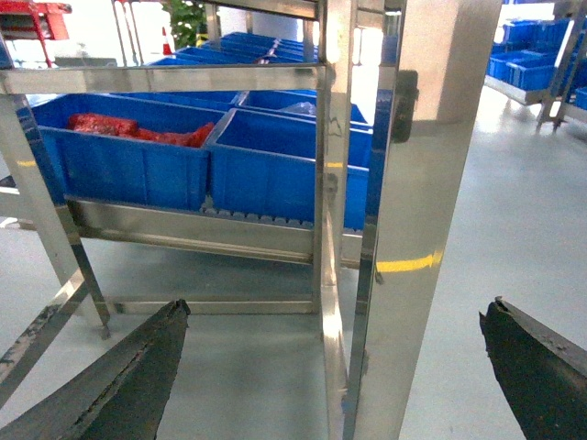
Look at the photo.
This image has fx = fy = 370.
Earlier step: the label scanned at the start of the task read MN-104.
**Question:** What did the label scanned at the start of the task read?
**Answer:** The label read MN-104.

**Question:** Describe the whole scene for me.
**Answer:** A shiny metal rack stands on a smooth floor, with plastic bins sitting on its shelf and some red items inside one of them. More bins are visible in the background. Dark gripper fingers reach in from the bottom of the view.

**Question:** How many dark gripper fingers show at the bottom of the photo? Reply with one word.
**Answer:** Two

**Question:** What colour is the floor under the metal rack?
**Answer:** The floor is grey.

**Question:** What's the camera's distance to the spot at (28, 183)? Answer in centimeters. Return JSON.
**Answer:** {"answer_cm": 71.2}

